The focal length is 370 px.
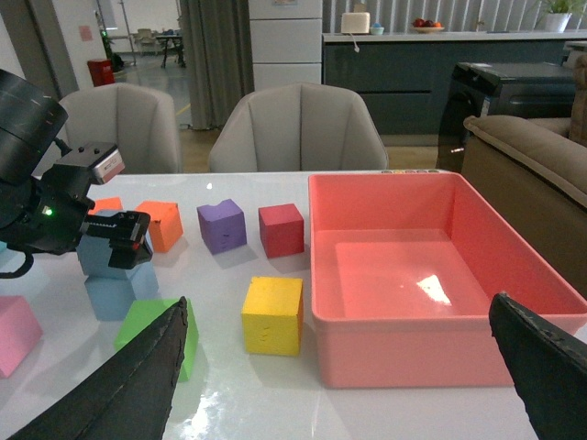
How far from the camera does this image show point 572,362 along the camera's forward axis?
7.2 centimetres

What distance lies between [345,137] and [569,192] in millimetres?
689

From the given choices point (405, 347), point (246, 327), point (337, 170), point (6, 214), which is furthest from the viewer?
point (337, 170)

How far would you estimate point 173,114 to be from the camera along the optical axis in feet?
3.481

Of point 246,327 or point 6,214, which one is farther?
point 246,327

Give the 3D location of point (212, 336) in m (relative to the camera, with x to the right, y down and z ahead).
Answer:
(-0.098, 0.134, 0.436)

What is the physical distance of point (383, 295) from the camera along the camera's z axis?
0.491 meters

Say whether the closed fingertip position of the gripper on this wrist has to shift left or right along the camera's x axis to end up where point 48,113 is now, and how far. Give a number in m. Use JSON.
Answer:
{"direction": "left", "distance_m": 0.203}

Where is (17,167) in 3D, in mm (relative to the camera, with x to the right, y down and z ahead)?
(-207, -43, 271)

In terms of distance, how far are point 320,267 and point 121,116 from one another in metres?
0.864

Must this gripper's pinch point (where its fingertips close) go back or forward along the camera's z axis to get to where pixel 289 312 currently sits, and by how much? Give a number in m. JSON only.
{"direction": "forward", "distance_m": 0.277}

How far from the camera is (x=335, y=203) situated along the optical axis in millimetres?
617

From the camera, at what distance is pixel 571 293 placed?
13.30 inches

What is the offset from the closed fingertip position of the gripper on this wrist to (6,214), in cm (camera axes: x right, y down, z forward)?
(-23.0, -3.1, 17.9)

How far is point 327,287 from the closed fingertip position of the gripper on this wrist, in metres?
0.416

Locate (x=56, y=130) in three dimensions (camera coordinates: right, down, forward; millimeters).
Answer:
(-195, -77, 296)

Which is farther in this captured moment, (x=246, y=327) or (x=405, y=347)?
(x=246, y=327)

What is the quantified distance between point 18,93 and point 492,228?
52.0 centimetres

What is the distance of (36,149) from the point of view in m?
0.281

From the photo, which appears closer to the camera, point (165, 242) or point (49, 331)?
point (49, 331)

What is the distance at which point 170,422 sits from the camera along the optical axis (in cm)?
34.6

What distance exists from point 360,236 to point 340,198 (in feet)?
0.240

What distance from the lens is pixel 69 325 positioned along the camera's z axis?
0.455m

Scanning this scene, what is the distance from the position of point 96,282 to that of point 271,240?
24.0 centimetres

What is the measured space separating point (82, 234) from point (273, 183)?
51.4 cm

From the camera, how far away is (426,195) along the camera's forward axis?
1.977 ft

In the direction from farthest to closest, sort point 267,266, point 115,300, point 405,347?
point 267,266 > point 115,300 > point 405,347
